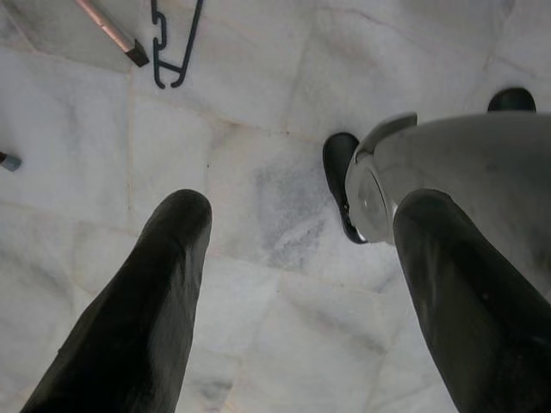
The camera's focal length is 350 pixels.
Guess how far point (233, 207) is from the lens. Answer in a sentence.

Measured from the camera, point (233, 207) is 615 millimeters away.

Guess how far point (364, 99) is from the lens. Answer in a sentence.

Measured from the camera, point (364, 99) is 549 millimeters away.

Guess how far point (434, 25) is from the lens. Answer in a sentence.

Measured from the camera, point (434, 25) is 513 millimeters away.

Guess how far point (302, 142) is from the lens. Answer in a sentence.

Measured from the camera, point (302, 142) is 575 millimeters away.

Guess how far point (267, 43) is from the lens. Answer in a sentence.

Measured from the camera, point (267, 43) is 539 millimeters away.

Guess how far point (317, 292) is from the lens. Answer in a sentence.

Measured from the camera, point (317, 292) is 647 millimeters away.

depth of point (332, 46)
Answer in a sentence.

The camera sees point (332, 46) at a depth of 534 millimeters.

